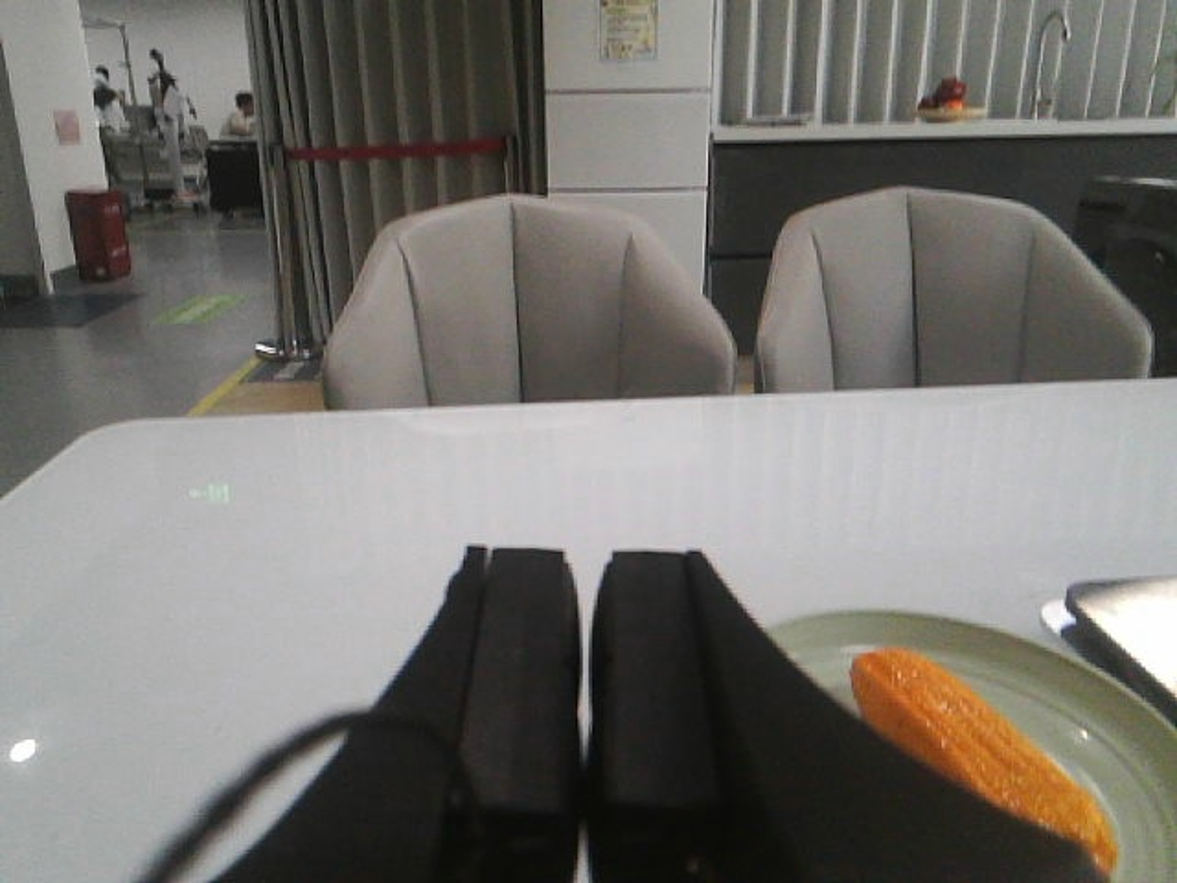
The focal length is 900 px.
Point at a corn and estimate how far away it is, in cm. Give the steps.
Pixel: (913, 699)
Edges: (853, 662), (1113, 835)
Apparent size = √((1113 - 853)² + (835 - 662)²) = 312 px
Actual size ≈ 12.0 cm
Distance = focal length × actual size / apparent size = 900 × 12.0 / 312 = 34.6 cm
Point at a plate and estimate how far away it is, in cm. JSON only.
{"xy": [1100, 734], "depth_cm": 38.8}
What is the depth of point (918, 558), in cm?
57.2
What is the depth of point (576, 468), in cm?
72.9
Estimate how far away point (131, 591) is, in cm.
55.7
